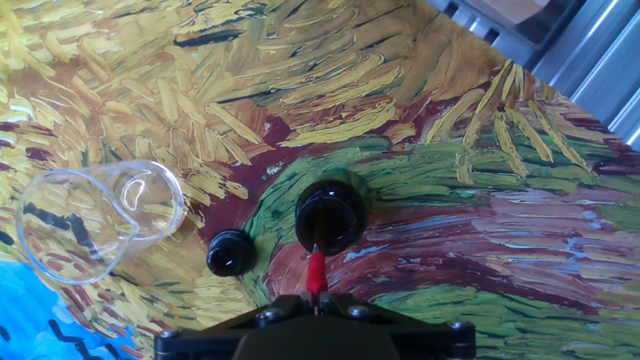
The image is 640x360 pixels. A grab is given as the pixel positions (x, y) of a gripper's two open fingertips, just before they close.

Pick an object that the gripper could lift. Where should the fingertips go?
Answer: [[222, 227], [243, 278]]

